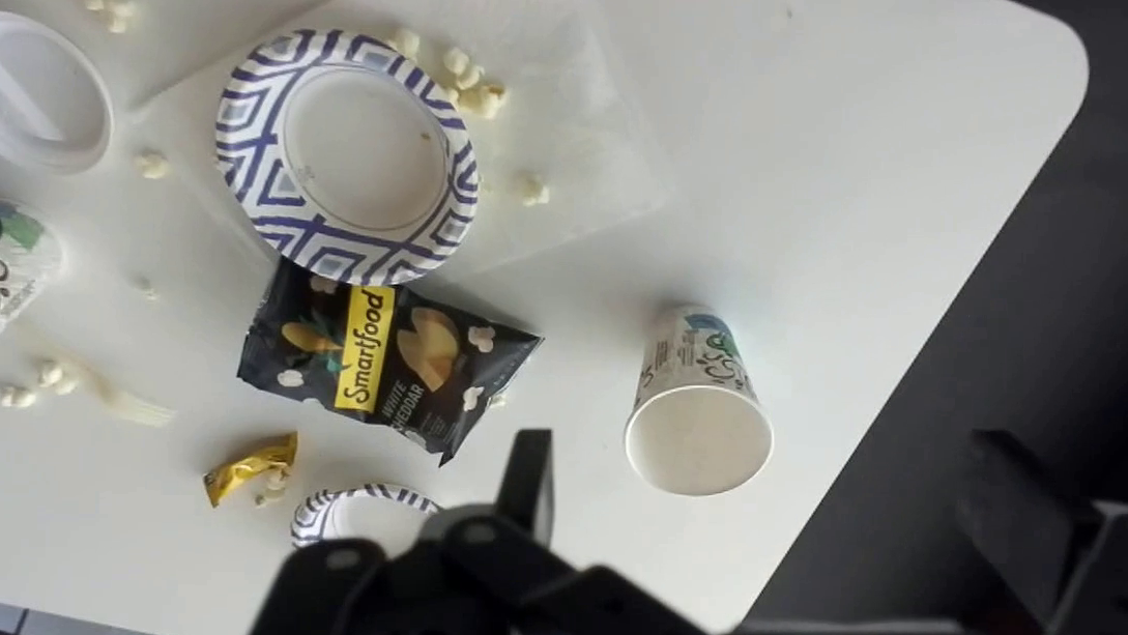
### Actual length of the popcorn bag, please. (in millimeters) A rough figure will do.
Somewhere around 160 millimeters.

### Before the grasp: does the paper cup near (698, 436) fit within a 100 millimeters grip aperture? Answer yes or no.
yes

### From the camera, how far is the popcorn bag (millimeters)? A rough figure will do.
Estimated at 517 millimeters.

